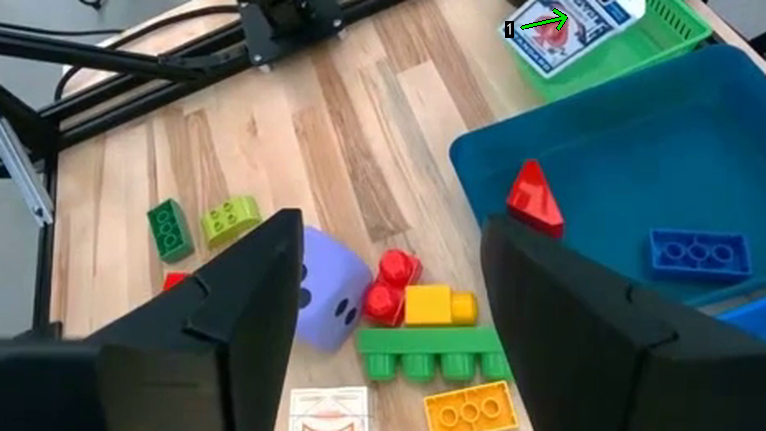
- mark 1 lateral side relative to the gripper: Right.
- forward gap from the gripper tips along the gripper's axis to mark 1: 38 cm.
